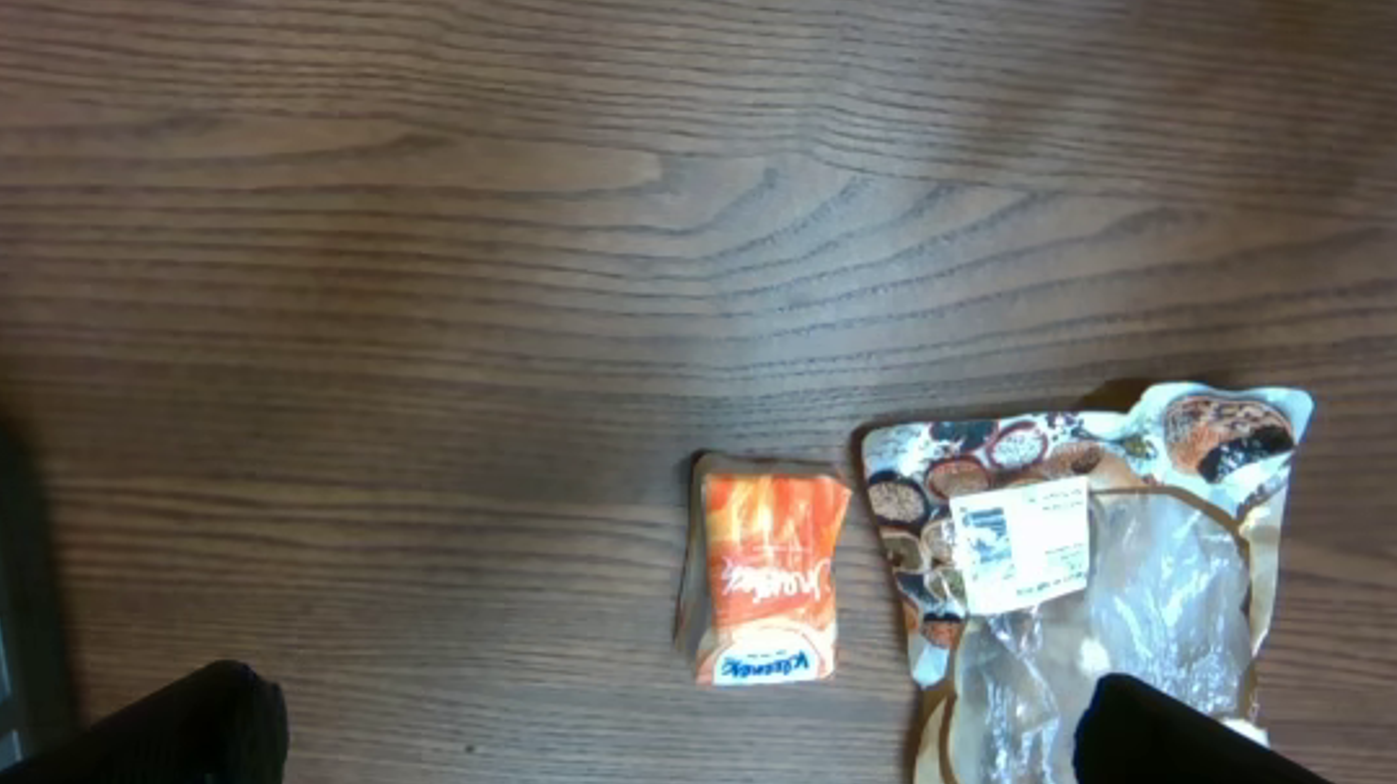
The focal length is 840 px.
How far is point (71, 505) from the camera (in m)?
0.290
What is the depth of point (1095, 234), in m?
0.302
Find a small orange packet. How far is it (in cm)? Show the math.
Position in the image: (764, 505)
Edges: (684, 567), (831, 580)
Size in the image = √((831 − 684)² + (580 − 567)²) = 148 px
True size ≈ 5.1 cm
Depth = focal length × true size ÷ size in the image = 840 × 5.1 ÷ 148 = 28.9 cm
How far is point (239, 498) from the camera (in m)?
0.294
